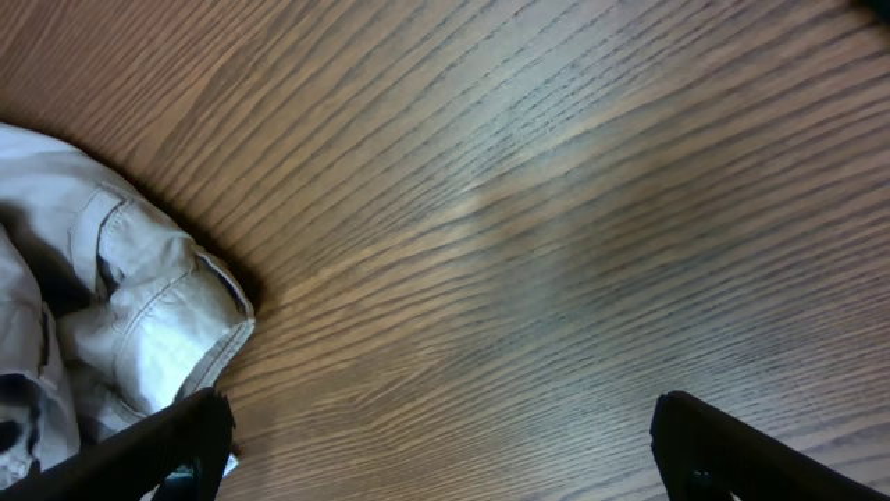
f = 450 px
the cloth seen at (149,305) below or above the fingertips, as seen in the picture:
above
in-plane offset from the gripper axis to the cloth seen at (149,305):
left: 14.4 centimetres, down: 4.6 centimetres
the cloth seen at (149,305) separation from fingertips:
19.1 centimetres
